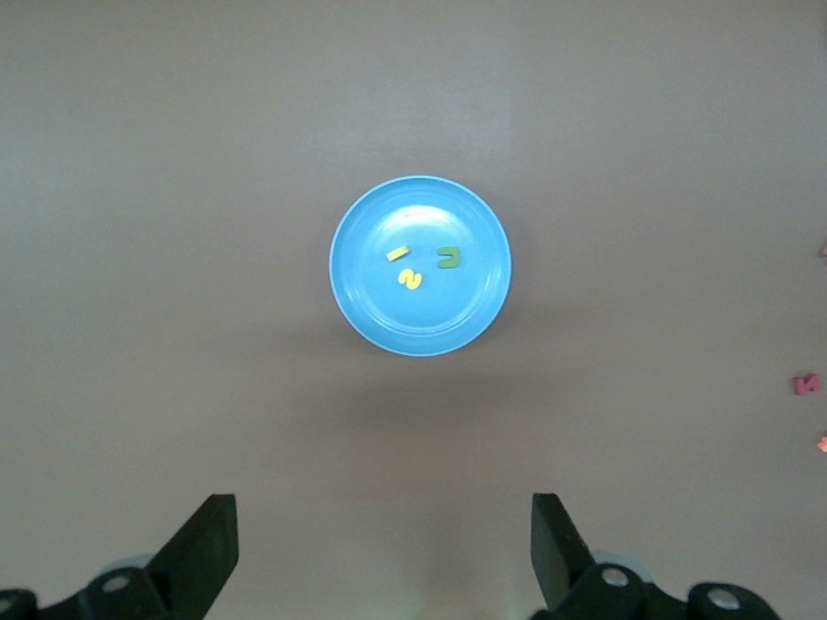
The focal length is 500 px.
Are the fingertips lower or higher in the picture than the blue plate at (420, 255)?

lower

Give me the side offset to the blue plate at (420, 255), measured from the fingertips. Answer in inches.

0.5 in to the right

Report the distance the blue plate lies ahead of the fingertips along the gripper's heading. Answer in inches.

16.0 in

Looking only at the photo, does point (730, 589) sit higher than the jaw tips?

no

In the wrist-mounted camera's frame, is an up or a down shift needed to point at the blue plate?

up

